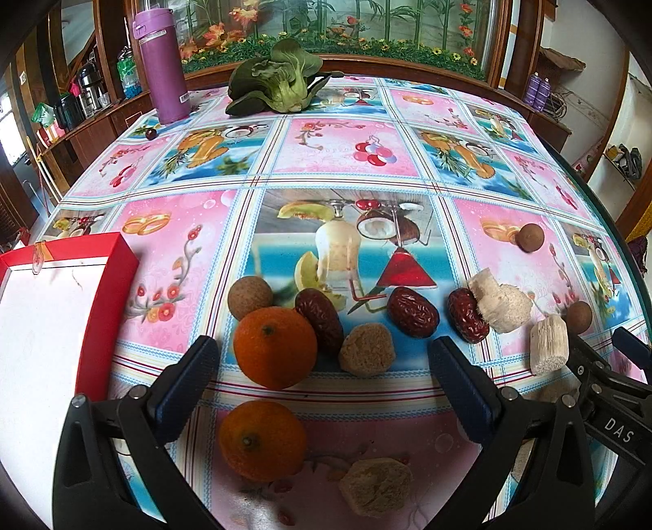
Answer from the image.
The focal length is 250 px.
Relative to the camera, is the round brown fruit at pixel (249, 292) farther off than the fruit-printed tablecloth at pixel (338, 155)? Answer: No.
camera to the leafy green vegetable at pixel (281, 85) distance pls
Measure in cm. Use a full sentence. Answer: Looking through the camera, the leafy green vegetable at pixel (281, 85) is about 23.8 centimeters away.
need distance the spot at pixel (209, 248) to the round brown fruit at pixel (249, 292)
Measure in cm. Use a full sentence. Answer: Going straight from the spot at pixel (209, 248) to the round brown fruit at pixel (249, 292) covers 6.1 centimeters.
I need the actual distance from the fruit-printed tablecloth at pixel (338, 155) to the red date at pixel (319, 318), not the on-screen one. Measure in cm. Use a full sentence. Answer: The vector from the fruit-printed tablecloth at pixel (338, 155) to the red date at pixel (319, 318) has a length of 16.2 centimeters.
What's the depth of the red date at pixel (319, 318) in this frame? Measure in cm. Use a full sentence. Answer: The red date at pixel (319, 318) sits 10.6 centimeters from the camera.
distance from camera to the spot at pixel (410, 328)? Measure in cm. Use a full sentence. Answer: From the viewpoint of this photo, the spot at pixel (410, 328) is 11.0 centimeters away.
